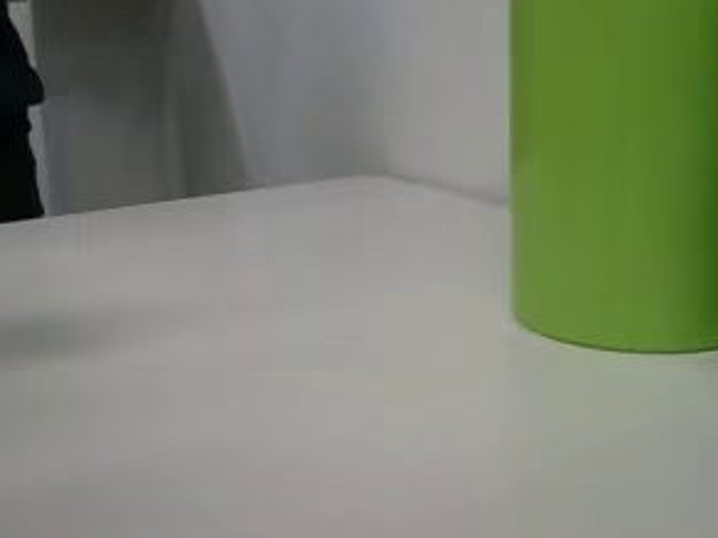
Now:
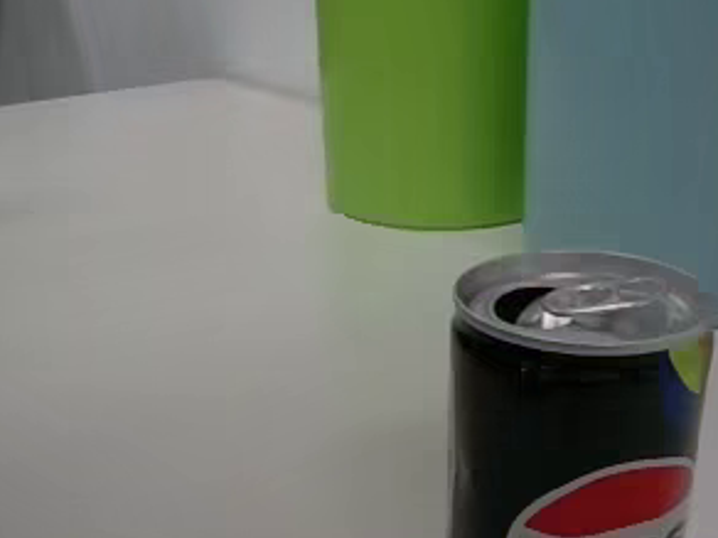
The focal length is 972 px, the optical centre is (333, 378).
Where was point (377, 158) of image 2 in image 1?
[577, 273]
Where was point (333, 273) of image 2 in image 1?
[531, 402]
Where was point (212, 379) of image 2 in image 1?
[410, 531]
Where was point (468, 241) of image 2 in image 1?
[684, 367]
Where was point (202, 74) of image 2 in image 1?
[364, 172]
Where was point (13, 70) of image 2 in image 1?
[172, 163]
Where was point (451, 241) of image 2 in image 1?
[660, 368]
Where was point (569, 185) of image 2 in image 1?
out of view
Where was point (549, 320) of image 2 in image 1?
out of view
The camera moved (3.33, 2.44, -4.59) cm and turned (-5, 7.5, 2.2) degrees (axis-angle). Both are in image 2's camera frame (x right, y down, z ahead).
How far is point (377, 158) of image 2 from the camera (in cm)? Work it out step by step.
In image 1: (577, 273)
Lens distortion: small
With the camera's turn undone = (577, 273) rotated by (5, -7.5, -2.2) degrees = (442, 183)
Shift in x = 442 - 377 = 65 px
Pixels from centre = 442 - 333 = 109 px
Depth = (focal length * move right - pixels from centre * move ahead) / shift = (972 * 3.33 - 109 * (-4.59)) / 65 = (3236.76 - (-500.31)) / 65 = 3737.07 / 65 = 57.5 cm
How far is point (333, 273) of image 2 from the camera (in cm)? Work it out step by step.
In image 1: (531, 402)
Lens distortion: small
With the camera's turn undone = (531, 402) rotated by (5, -7.5, -2.2) degrees = (401, 312)
Shift in x = 401 - 333 = 68 px
Pixels from centre = 401 - 333 = 68 px
Depth = (focal length * move right - pixels from centre * move ahead) / shift = (972 * 3.33 - 68 * (-4.59)) / 68 = (3236.76 - (-312.12)) / 68 = 3548.88 / 68 = 52.2 cm
